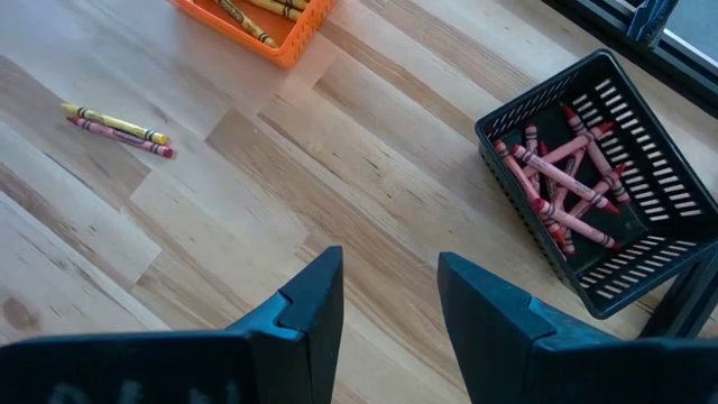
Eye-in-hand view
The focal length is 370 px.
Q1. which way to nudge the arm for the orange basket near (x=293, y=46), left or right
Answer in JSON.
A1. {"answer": "left"}

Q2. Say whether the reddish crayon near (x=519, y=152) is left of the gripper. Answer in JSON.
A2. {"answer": false}

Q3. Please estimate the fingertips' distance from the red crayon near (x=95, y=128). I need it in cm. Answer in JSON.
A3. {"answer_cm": 31.3}

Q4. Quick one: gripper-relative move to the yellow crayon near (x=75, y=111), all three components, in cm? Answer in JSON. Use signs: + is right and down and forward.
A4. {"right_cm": -25.3, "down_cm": -2.1, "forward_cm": 21.2}

